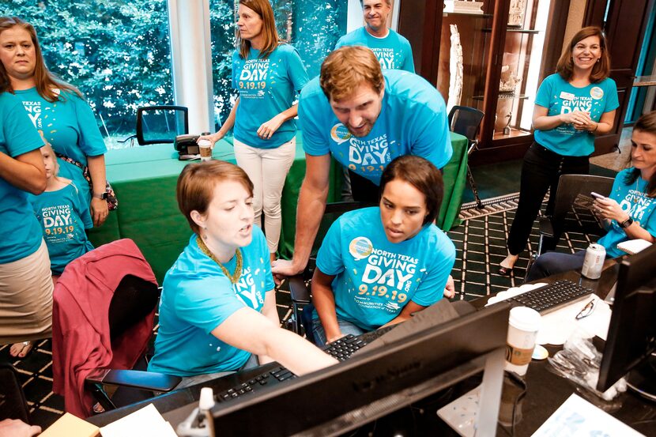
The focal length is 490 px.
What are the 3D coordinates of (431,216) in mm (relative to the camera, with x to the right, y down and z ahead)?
(364, -6, 1713)

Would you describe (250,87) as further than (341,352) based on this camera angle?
Yes

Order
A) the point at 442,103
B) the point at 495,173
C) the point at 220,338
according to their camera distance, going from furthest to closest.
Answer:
the point at 495,173, the point at 442,103, the point at 220,338

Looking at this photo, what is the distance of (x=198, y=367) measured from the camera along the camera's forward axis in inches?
58.9

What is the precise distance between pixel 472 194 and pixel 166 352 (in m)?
3.82

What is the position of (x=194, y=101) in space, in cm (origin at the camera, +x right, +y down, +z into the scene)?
(-115, -100, 419)

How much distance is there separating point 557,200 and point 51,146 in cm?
251

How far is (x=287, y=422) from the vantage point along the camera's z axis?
687mm

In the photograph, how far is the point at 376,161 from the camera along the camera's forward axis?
204cm

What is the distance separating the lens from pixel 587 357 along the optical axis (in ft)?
4.53

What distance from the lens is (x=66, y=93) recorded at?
2303 mm

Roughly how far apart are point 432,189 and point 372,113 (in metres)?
0.33

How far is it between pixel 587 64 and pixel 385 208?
194cm

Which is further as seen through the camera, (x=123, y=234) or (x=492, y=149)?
(x=492, y=149)

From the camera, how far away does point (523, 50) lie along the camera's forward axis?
5.53 m

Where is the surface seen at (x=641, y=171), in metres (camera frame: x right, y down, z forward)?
(1.41, -0.21, 2.19)

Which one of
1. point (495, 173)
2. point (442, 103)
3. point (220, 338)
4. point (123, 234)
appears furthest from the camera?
point (495, 173)

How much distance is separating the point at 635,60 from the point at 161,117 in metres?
5.61

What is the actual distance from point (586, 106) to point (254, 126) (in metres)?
2.00

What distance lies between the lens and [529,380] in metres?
1.32

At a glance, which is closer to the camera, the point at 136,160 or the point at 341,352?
the point at 341,352

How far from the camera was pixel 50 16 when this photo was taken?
11.7 feet

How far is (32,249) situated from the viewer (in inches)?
77.6
